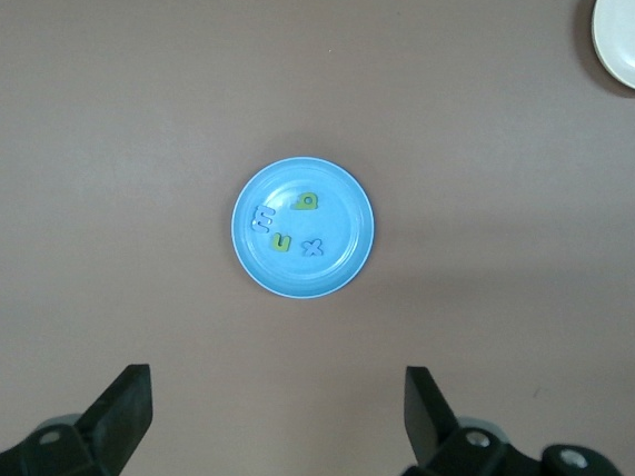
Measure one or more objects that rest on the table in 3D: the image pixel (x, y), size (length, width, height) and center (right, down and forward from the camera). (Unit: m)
1. blue plate: [303, 227]; [0.195, 0.194, 0.022]; [-0.021, -0.015, 0.619] m

